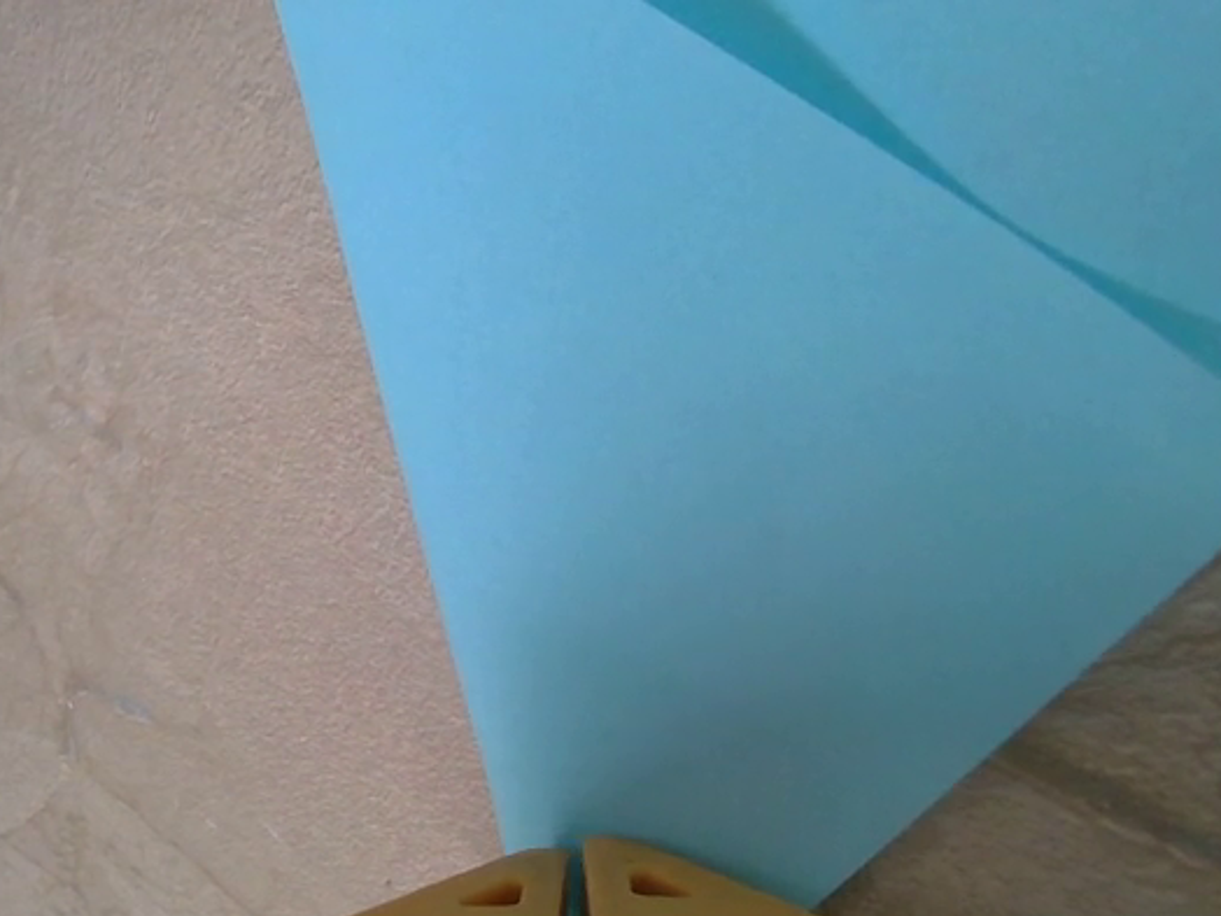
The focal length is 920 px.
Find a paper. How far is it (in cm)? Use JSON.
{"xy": [795, 476], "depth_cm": 7.2}
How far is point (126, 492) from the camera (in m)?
0.120
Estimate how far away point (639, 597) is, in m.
0.082
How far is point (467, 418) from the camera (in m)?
0.087
